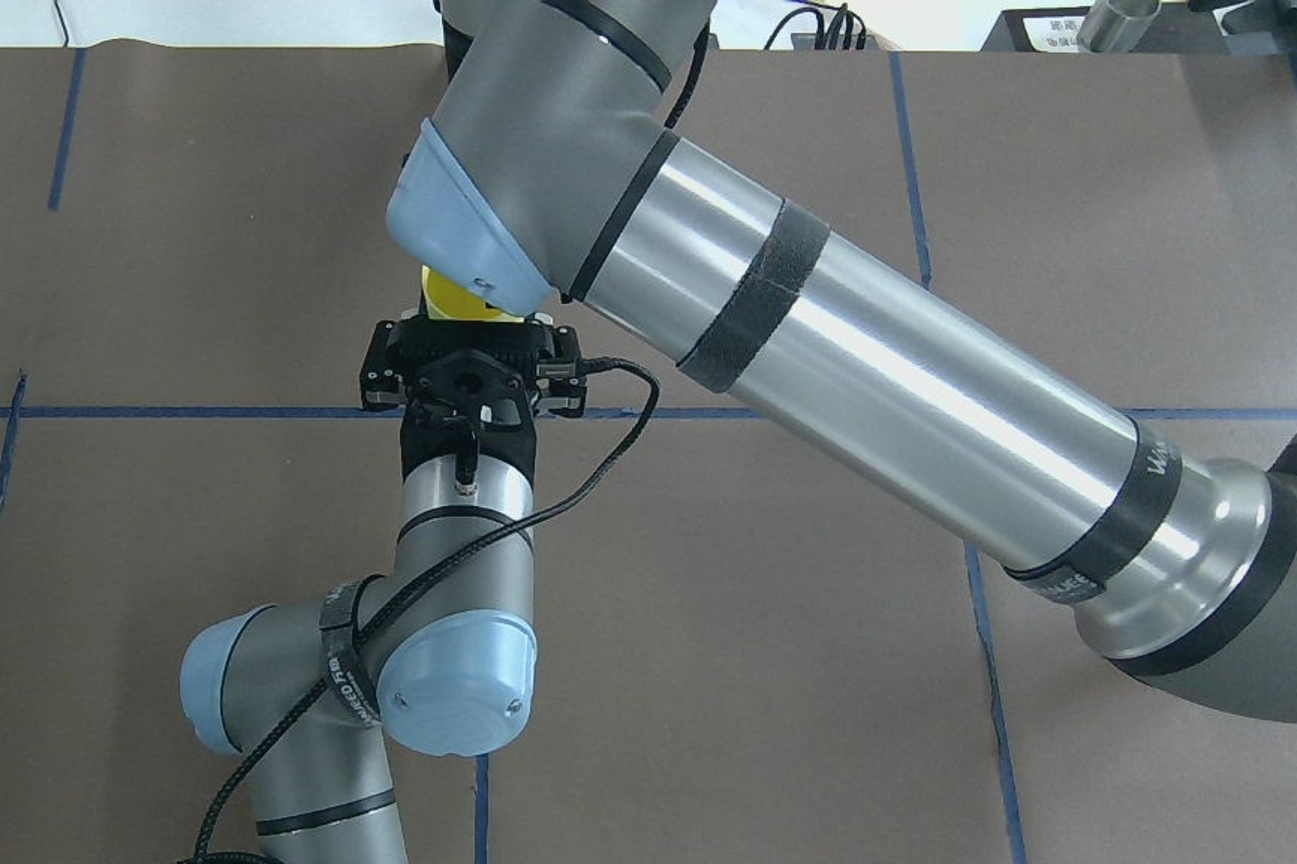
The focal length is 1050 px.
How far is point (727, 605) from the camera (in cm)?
84.0
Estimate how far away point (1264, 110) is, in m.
1.020
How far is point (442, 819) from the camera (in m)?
0.780
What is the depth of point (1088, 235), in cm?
97.3
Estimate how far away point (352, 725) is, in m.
0.549
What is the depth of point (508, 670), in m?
0.501
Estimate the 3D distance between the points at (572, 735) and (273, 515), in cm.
30.3
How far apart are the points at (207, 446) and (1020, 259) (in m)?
0.747
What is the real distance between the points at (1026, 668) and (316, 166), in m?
0.759
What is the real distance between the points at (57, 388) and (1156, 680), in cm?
82.7
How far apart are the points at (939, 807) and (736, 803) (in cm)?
15.3
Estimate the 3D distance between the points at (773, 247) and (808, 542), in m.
0.499
